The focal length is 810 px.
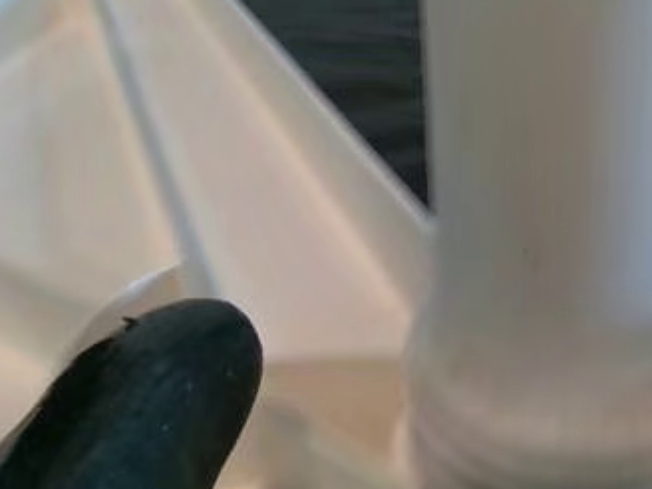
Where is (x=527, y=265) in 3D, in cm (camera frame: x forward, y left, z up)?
(8.2, -2.1, -0.2)

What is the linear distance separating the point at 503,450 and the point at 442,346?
0.046 feet

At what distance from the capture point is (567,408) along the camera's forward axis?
8.7 centimetres

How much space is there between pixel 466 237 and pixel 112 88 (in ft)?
0.71

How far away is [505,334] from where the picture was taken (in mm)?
87

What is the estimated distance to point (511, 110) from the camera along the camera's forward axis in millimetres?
75

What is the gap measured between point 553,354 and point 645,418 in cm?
1.3

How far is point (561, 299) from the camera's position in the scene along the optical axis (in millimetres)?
83

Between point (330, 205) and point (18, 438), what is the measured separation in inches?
5.27

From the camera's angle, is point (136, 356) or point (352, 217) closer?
point (136, 356)

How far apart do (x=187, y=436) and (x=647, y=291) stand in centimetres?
4.9

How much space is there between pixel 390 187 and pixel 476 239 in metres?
0.10

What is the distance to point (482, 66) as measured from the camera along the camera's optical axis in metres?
0.07

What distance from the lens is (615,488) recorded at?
0.09 metres

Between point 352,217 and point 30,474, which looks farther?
point 352,217

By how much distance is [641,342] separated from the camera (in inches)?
3.34

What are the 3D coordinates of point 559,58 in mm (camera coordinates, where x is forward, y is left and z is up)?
(70, -21, 17)

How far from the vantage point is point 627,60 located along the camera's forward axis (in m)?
0.07

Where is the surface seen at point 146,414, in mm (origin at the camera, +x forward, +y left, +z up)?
(75, 16, -15)

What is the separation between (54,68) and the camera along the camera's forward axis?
11.83 inches
